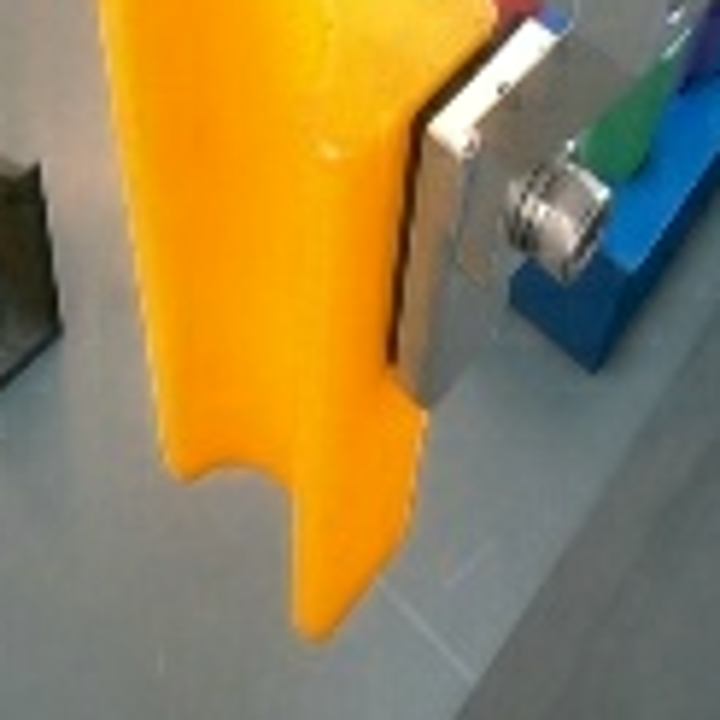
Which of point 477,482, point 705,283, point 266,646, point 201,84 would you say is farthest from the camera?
point 705,283

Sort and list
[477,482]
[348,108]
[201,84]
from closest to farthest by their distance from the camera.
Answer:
[348,108]
[201,84]
[477,482]

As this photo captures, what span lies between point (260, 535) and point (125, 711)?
0.243ft

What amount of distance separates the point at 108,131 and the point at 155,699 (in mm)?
236

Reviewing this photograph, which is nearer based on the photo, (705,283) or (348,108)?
(348,108)

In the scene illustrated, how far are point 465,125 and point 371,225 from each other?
1.6 cm

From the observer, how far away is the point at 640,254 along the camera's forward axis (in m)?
0.39

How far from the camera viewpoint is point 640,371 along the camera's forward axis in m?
0.43

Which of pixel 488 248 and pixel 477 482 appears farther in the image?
pixel 477 482

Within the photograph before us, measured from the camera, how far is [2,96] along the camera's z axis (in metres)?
0.47

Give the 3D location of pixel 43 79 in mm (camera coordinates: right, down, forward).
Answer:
(-169, -113, 476)

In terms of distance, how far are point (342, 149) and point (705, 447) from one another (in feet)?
0.97

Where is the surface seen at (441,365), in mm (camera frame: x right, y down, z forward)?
(11, 1, 126)

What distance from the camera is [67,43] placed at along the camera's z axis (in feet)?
1.62

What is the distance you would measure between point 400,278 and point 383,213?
12 millimetres

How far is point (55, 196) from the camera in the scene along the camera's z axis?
43.6 cm

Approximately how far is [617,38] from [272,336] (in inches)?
3.05

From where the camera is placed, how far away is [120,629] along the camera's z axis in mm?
333

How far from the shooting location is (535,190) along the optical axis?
10.9cm

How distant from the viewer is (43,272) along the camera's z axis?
1.211ft

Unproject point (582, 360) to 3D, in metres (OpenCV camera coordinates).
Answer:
(0.100, 0.000, 0.426)

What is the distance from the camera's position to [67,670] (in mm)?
322

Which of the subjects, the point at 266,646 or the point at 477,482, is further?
the point at 477,482
